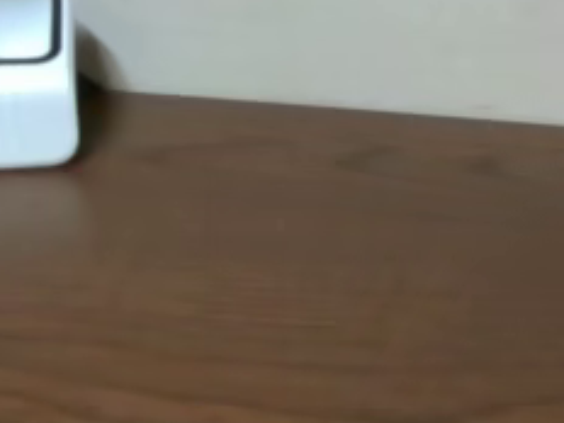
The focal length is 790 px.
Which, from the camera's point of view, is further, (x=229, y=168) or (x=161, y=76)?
(x=161, y=76)

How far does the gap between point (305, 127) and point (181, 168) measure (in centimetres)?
10.5

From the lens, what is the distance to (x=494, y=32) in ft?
1.842

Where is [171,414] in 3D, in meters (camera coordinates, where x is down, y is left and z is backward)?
(0.085, 0.045, -0.331)

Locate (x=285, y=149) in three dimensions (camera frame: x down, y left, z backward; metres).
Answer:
(-0.042, -0.003, -0.544)

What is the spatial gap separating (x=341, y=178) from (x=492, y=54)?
0.526ft

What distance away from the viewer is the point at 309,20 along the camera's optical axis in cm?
57.3

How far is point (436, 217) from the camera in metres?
0.474

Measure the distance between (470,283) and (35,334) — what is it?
0.220 m

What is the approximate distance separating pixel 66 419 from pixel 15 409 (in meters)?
0.022

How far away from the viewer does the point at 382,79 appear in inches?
23.16

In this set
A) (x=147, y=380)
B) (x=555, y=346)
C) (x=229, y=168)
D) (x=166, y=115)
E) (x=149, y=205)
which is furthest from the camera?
(x=166, y=115)

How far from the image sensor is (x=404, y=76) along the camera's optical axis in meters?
0.586

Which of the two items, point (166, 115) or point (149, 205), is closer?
point (149, 205)

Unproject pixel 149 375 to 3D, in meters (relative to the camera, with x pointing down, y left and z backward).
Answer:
(0.072, 0.058, -0.351)

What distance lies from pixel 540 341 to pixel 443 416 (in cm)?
7.7

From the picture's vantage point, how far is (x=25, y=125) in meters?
0.485

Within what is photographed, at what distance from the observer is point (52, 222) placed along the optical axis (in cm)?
45.5

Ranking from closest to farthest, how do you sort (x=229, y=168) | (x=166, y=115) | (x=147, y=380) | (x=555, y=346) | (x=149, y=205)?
(x=147, y=380)
(x=555, y=346)
(x=149, y=205)
(x=229, y=168)
(x=166, y=115)

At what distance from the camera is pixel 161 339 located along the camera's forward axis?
14.66 inches

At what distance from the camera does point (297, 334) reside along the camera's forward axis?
1.235ft

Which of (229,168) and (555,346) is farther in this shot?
(229,168)

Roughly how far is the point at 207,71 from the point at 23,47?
144 millimetres
